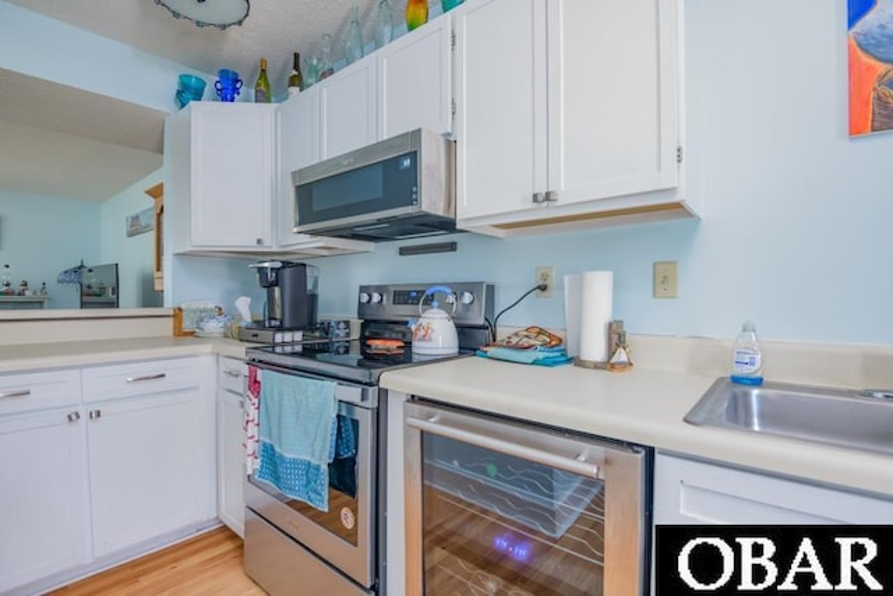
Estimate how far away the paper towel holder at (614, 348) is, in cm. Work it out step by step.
Endpoints: (573, 361), (633, 362)
Physical size ≈ 18.0 cm
Size in pixels = √((633 − 573)² + (362 − 361)²) = 60 px
Focal length ≈ 430 px
Depth = focal length × physical size / size in pixels = 430 × 18.0 / 60 = 129.0 cm
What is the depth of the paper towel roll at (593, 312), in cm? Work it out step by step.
Endpoints: (598, 270), (594, 367)
Physical size ≈ 29.5 cm
Size in pixels = √((598 − 594)² + (367 − 270)²) = 97 px
Depth = focal length × physical size / size in pixels = 430 × 29.5 / 97 = 130.8 cm
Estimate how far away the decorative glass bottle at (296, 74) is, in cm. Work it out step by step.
Endpoints: (294, 51), (294, 94)
Physical size ≈ 22.6 cm
Size in pixels = 94 − 51 = 43 px
Depth = focal length × physical size / size in pixels = 430 × 22.6 / 43 = 226.0 cm
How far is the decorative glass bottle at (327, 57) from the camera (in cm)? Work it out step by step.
Endpoints: (326, 34), (326, 78)
Physical size ≈ 22.0 cm
Size in pixels = 78 − 34 = 44 px
Depth = focal length × physical size / size in pixels = 430 × 22.0 / 44 = 215.0 cm
